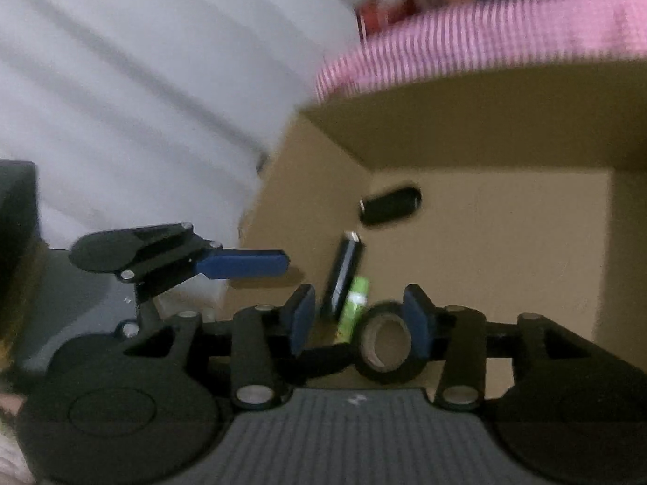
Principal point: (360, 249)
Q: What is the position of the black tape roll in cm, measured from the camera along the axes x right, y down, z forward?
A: (2.1, 9.7, 26.4)
